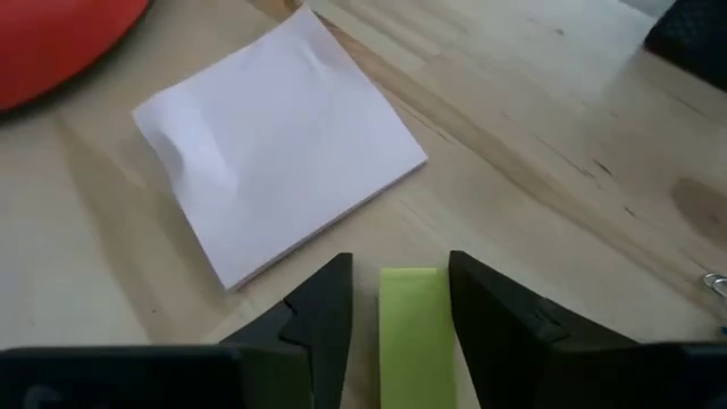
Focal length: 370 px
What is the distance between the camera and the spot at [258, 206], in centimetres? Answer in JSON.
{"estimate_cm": 10.7}
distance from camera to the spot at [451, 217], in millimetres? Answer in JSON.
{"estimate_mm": 106}
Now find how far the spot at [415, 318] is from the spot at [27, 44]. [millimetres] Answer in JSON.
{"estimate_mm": 156}
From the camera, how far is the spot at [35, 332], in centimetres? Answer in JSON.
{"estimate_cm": 10.1}
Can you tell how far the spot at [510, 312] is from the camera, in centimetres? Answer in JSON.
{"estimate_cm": 6.9}
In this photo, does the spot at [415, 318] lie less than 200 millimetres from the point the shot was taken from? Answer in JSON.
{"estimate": true}
